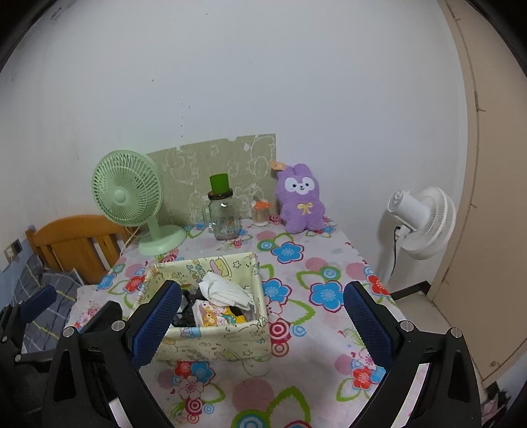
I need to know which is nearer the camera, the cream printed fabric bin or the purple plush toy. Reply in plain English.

When the cream printed fabric bin and the purple plush toy are compared by distance to the camera, the closer is the cream printed fabric bin.

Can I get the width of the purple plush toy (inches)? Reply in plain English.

To grasp the purple plush toy, the gripper must open about 4.6 inches.

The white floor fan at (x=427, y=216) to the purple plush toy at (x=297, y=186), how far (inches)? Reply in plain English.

The 3D distance between the white floor fan at (x=427, y=216) and the purple plush toy at (x=297, y=186) comes to 19.3 inches.

